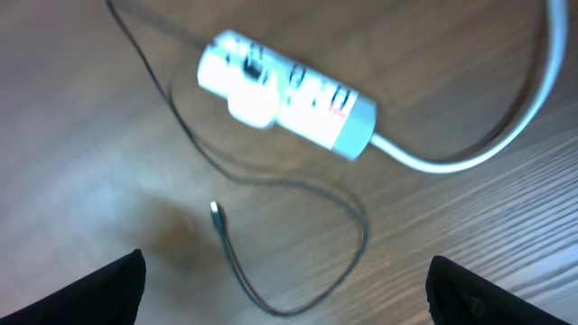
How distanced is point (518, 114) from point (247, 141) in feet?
1.003

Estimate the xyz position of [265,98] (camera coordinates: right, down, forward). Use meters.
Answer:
(-0.021, -0.063, 0.293)

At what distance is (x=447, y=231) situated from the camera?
0.333 m

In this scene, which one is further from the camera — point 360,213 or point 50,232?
point 50,232

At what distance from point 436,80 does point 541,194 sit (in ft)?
0.556

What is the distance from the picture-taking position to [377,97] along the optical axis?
0.336 metres

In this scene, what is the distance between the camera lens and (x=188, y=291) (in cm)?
37.3

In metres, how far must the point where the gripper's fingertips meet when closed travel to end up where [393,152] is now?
0.261

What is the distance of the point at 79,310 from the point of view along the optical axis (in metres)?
0.066

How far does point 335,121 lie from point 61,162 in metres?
0.361

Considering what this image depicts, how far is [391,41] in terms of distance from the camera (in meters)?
0.331

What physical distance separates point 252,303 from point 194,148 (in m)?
0.206

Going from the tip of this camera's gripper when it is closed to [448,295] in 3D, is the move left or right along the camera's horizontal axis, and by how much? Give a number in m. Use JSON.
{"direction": "right", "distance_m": 0.046}

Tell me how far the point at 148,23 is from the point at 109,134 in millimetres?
149

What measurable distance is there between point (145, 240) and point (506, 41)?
48.6 cm

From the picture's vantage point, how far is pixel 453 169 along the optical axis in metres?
0.317

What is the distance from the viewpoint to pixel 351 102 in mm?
319

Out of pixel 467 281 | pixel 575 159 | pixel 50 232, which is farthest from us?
pixel 50 232

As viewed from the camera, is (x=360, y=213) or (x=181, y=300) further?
(x=181, y=300)

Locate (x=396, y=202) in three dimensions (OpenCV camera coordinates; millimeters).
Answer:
(127, 48, 338)

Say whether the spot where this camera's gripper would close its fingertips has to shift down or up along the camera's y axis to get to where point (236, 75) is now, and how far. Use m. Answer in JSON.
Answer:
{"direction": "up", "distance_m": 0.130}

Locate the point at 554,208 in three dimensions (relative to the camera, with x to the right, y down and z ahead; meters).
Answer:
(0.295, 0.052, 0.318)

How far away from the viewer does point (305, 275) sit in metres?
0.354

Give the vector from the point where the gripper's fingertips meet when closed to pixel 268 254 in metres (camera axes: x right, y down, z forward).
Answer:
(-0.021, 0.078, 0.263)

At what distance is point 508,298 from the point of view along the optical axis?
6.5 centimetres

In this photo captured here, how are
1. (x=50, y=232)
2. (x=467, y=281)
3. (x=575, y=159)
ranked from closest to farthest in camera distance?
(x=467, y=281) → (x=575, y=159) → (x=50, y=232)

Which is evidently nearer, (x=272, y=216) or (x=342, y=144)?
(x=342, y=144)
